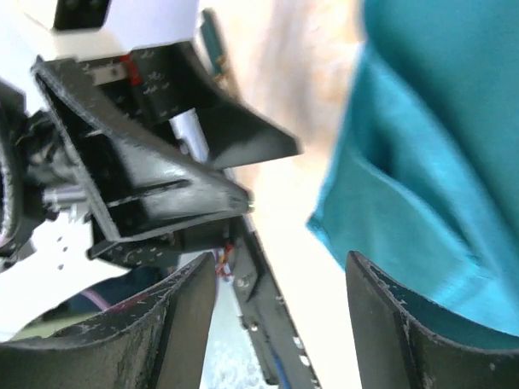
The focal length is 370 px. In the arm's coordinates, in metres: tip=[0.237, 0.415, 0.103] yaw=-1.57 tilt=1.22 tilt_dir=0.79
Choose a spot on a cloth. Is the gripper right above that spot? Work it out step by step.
Cloth: at (487, 192)
Going straight down, the gripper lands at: (429, 236)
Offset right in the image ≈ 0.030 m
Offset up in the image ≈ 0.026 m
Image right, in the arm's axes = (cos(yaw), sin(yaw)) = (cos(-1.57), sin(-1.57)) = (0.001, -1.000)
Image up, in the arm's axes = (-sin(yaw), cos(yaw)) = (1.000, 0.001)
Move = offset right · image right + offset up · image up = 0.030 · (0.001, -1.000) + 0.026 · (1.000, 0.001) = (0.026, -0.030) m
New position = tip + move = (0.237, 0.415) + (0.026, -0.030) = (0.263, 0.385) m
Length of the move = √(0.026² + (-0.030)²) = 0.040 m
Lined up (within 0.02 m)? 0.040 ≥ 0.02, so no
